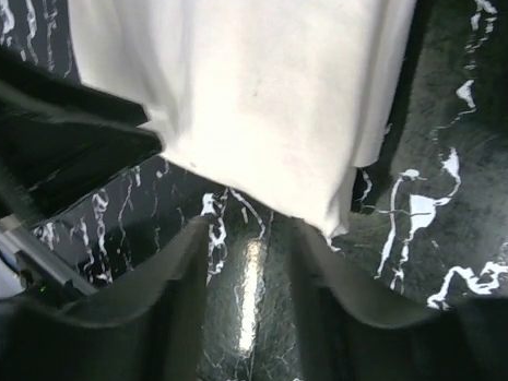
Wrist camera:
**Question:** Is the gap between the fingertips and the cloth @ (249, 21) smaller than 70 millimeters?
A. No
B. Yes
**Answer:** A.

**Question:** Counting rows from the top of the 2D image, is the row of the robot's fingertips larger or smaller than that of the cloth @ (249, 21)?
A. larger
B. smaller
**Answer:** A.

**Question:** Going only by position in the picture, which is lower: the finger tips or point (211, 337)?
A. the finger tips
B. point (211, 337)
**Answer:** B.

